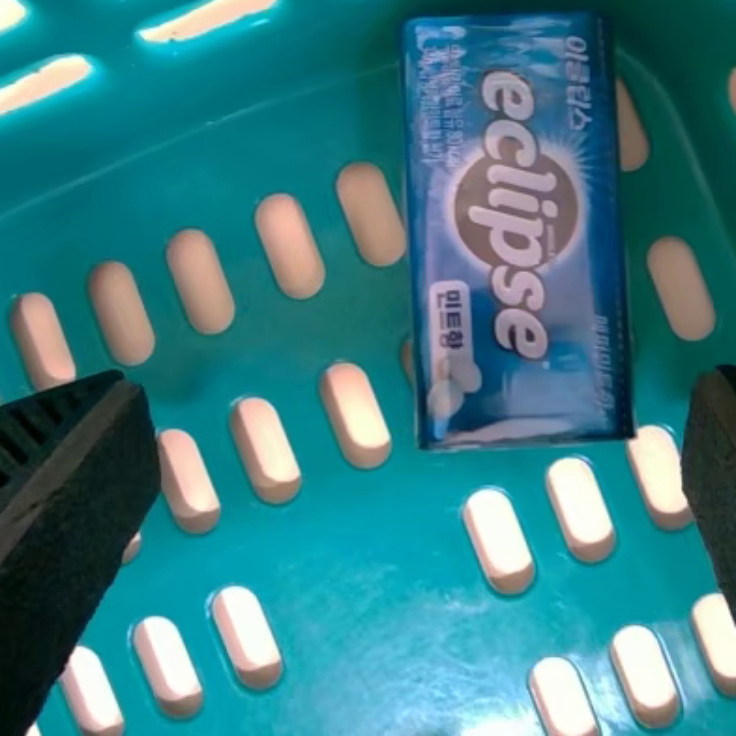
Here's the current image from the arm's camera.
The small blue box is approximately 3.8 centimetres in width.
Along its longest axis, the small blue box measures 7.7 centimetres.
